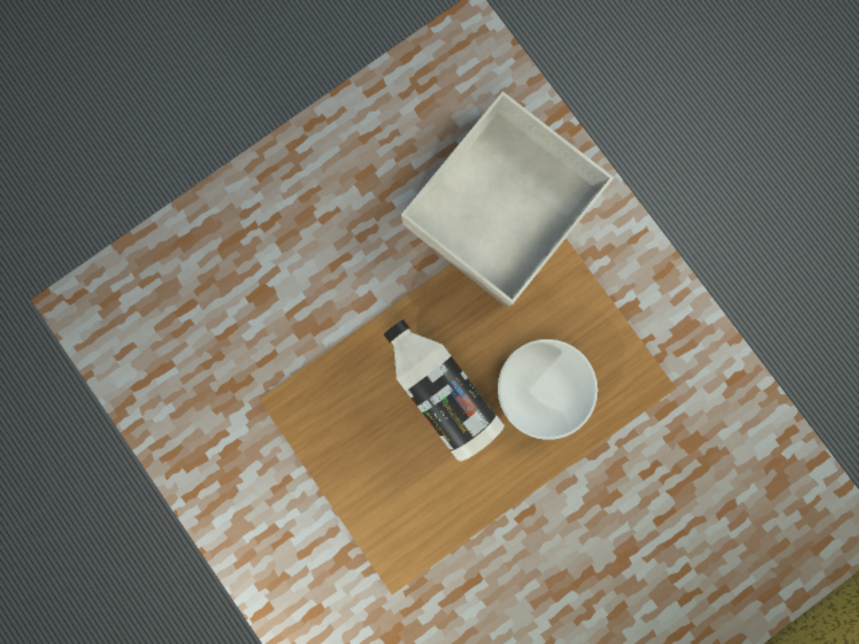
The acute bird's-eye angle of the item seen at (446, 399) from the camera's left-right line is 53 degrees.
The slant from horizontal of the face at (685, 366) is 0 degrees.
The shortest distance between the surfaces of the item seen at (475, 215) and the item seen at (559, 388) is 2.0 in.
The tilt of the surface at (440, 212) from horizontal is 0 degrees.
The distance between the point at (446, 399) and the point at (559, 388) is 6.1 in.
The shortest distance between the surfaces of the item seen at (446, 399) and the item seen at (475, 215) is 3.5 in.
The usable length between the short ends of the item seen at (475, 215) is 7.3 in.
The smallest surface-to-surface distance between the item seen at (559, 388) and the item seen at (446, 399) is 0.4 in.
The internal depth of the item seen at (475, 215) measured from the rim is 1.7 in.
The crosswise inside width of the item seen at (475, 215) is 6.3 in.
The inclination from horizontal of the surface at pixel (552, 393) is 0 degrees.
